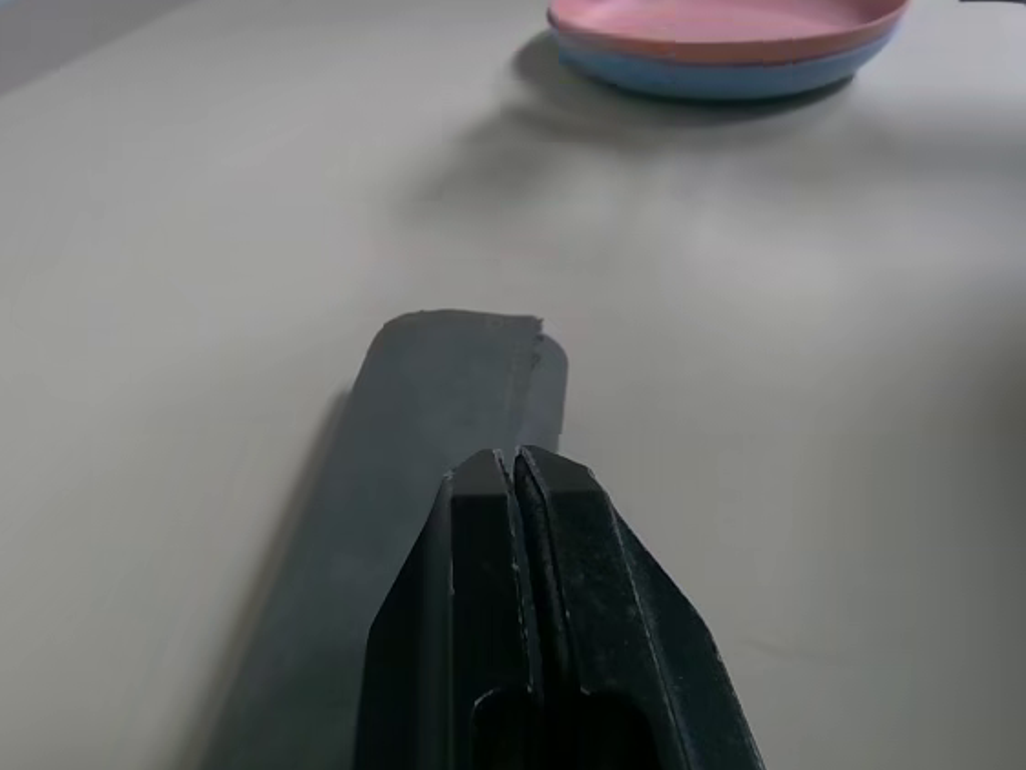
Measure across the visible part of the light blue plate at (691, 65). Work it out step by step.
Real size ≈ 14.5 cm
Edges: (568, 65), (860, 66)
Size in the image = sqrt((860 - 568)^2 + (66 - 65)^2) = 292 px
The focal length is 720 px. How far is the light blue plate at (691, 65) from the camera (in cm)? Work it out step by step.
Depth = focal length * real size / size in the image = 720 * 14.5 / 292 = 35.8 cm
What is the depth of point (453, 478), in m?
0.081
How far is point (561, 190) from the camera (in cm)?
31.3
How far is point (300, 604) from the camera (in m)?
0.137
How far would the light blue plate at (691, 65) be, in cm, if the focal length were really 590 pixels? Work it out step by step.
Depth = focal length * real size / size in the image = 590 * 14.5 / 292 = 29.3 cm
